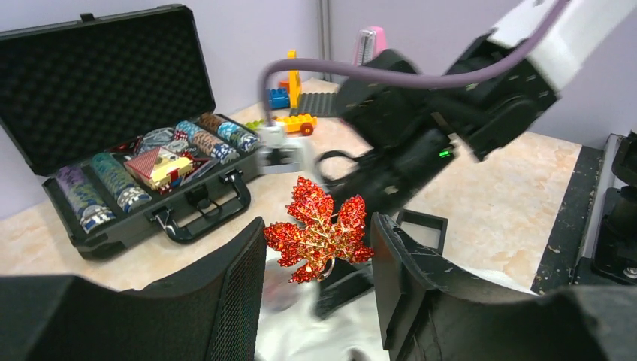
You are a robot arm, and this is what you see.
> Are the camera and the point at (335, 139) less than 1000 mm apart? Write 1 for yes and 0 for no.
1
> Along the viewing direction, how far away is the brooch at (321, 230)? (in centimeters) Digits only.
13.5
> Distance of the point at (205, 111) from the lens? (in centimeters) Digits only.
69.3
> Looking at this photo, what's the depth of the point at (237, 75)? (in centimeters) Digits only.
79.7
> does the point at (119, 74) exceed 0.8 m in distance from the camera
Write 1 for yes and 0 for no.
0
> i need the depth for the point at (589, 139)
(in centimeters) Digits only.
68.3
